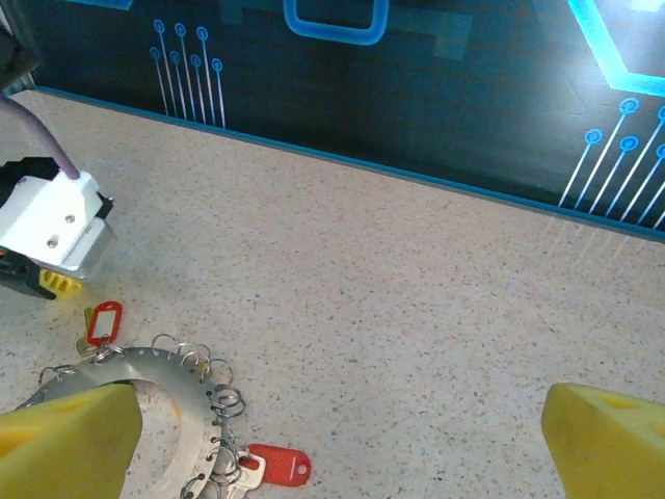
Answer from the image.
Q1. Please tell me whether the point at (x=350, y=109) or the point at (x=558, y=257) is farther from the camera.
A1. The point at (x=350, y=109).

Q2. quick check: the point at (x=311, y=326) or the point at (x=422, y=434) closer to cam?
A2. The point at (x=422, y=434).

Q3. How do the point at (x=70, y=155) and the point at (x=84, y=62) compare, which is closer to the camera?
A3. The point at (x=70, y=155).

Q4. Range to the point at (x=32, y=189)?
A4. 27.1 cm.

